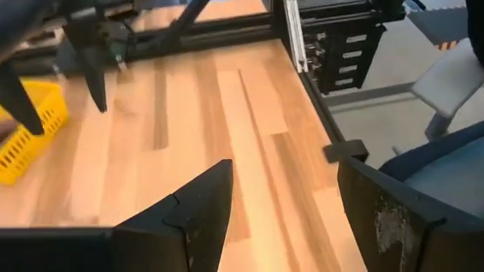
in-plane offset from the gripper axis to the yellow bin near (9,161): left by 33 centimeters; down by 11 centimeters
